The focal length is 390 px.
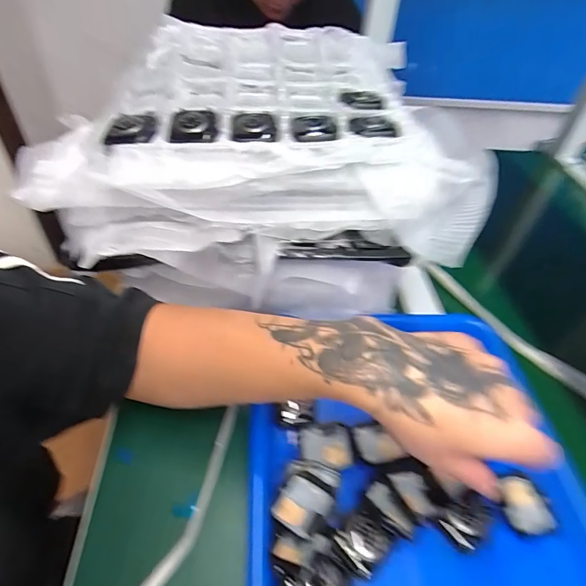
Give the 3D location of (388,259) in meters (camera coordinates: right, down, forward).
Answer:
(0.085, -0.030, 0.343)

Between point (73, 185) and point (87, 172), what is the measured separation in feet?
0.051

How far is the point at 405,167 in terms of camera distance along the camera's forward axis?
0.306 meters

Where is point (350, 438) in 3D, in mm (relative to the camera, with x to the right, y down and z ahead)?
(50, 124, 336)

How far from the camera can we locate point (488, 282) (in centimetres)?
90.8

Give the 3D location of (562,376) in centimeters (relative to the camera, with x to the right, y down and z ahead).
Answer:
(28.0, 8.6, 40.5)

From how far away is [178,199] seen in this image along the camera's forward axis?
30.2 centimetres

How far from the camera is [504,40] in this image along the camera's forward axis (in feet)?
3.386

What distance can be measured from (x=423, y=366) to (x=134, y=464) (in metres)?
0.257

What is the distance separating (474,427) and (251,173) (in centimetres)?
22.9

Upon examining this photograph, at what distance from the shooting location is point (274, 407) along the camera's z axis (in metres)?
0.350

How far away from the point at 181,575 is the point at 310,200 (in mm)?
310

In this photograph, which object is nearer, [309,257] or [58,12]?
[309,257]

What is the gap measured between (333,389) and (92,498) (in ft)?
0.652

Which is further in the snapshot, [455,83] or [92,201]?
[455,83]

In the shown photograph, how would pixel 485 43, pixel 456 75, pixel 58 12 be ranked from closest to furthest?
pixel 58 12
pixel 485 43
pixel 456 75

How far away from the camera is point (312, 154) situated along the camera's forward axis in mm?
301

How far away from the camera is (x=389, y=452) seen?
326 millimetres

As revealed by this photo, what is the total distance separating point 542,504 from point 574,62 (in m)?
1.398

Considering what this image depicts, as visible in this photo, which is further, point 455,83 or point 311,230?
point 455,83

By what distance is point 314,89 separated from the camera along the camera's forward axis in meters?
0.375

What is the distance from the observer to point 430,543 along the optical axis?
0.314 m

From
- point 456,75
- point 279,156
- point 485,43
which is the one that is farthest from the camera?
point 456,75
